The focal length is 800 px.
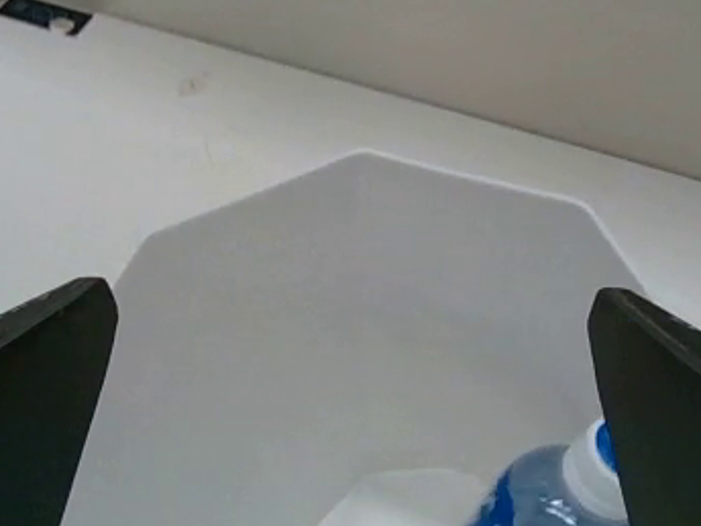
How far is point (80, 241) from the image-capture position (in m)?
0.667

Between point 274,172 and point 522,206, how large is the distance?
416 mm

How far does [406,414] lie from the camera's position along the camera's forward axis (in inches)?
18.54

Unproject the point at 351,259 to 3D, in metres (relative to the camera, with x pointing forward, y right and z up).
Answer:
(0.341, 0.001, 0.002)

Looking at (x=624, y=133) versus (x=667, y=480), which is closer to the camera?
(x=667, y=480)

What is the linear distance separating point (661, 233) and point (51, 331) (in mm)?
550

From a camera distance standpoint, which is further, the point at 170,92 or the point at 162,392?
the point at 170,92

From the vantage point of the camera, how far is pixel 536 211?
28.5cm

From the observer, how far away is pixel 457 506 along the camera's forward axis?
0.507m

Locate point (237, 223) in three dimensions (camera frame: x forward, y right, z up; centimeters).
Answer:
(30.6, -4.3, 1.5)

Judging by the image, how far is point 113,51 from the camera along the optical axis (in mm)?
784

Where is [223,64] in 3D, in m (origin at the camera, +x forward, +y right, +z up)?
(0.754, -0.120, 0.189)

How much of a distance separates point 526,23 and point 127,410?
0.393 m

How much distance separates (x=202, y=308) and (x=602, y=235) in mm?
162

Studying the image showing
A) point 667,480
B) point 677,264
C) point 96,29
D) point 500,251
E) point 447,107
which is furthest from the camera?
point 96,29

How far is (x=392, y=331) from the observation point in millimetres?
393

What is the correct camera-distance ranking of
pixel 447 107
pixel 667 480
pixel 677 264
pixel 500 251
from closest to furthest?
1. pixel 667 480
2. pixel 500 251
3. pixel 677 264
4. pixel 447 107

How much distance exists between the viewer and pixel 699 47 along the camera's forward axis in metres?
0.509

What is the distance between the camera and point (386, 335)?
0.395 metres

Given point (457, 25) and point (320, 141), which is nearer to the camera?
point (457, 25)

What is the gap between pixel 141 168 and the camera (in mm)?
701

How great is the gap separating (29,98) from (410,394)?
20.46 inches

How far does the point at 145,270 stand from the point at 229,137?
1.386 ft
